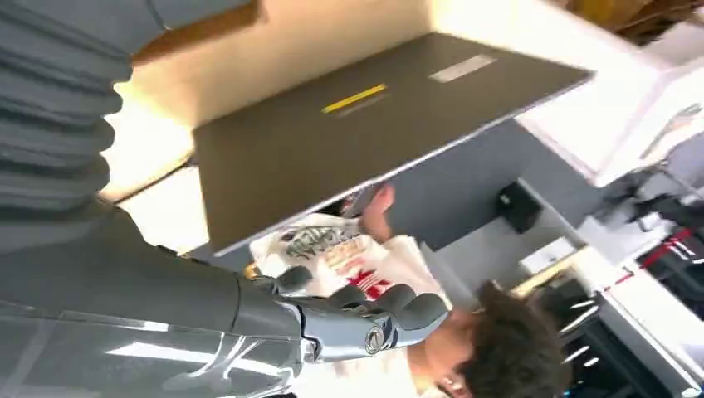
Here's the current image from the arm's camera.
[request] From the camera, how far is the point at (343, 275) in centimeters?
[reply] Its depth is about 98.0 centimeters.
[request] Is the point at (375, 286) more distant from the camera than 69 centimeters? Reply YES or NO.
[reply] YES
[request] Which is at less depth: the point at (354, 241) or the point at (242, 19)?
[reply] Should be the point at (242, 19).
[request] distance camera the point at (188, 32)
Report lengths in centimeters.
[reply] The depth is 24.7 centimeters.
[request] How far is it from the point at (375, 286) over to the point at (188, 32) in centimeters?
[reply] My estimate is 80.6 centimeters.
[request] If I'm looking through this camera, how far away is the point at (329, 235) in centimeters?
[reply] Close to 100.3 centimeters.
